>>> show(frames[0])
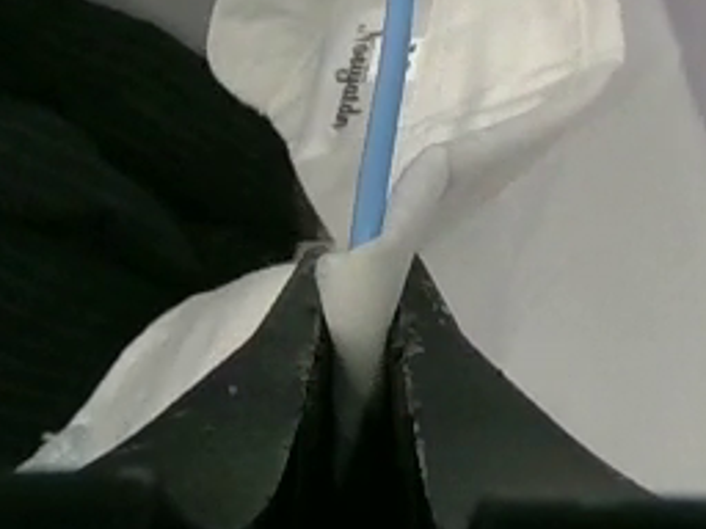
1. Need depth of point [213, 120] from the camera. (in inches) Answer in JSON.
{"estimate_in": 22.3}
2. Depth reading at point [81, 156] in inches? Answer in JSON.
{"estimate_in": 20.2}
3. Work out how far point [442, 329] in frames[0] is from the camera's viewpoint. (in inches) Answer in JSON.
{"estimate_in": 4.5}
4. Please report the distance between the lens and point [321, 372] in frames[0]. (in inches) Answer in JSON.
{"estimate_in": 4.1}
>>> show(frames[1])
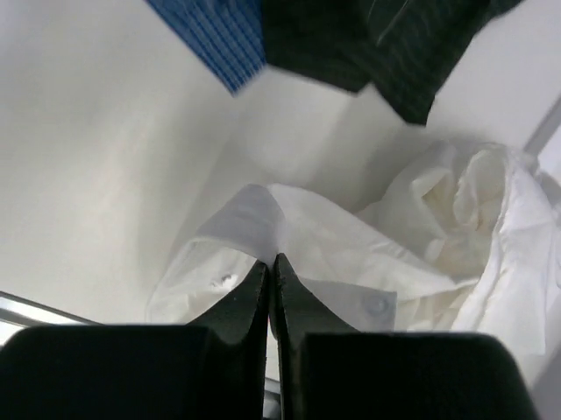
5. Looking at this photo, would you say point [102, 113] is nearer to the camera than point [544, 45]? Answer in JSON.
{"estimate": true}
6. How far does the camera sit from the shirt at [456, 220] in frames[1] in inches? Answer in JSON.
{"estimate_in": 10.7}
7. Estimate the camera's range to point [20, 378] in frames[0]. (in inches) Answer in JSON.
{"estimate_in": 20.7}
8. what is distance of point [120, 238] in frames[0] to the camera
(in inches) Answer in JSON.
{"estimate_in": 21.3}
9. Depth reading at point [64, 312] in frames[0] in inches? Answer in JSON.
{"estimate_in": 21.4}
